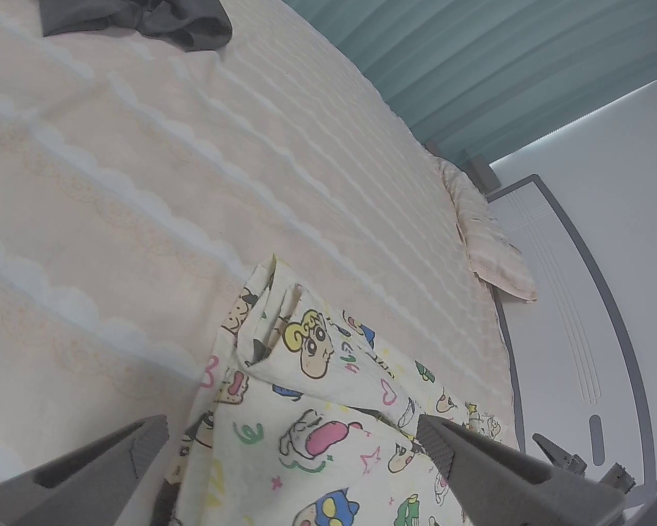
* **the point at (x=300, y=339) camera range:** 0.150 m
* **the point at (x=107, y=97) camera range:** 0.143 m
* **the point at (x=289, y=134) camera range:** 0.308 m
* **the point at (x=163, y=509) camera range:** 0.077 m
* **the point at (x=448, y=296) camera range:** 0.518 m
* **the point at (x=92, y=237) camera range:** 0.110 m
